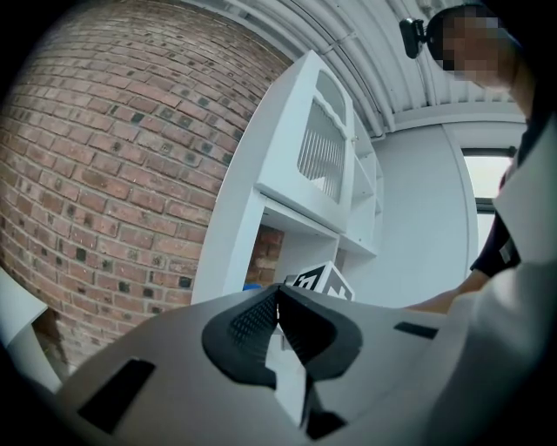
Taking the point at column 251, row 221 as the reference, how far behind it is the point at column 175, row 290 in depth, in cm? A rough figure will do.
16cm
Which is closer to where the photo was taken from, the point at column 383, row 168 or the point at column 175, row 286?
The point at column 175, row 286
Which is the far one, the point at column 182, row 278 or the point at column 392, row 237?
The point at column 392, row 237
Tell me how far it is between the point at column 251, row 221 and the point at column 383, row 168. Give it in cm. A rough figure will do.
160cm
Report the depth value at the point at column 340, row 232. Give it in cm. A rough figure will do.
35cm
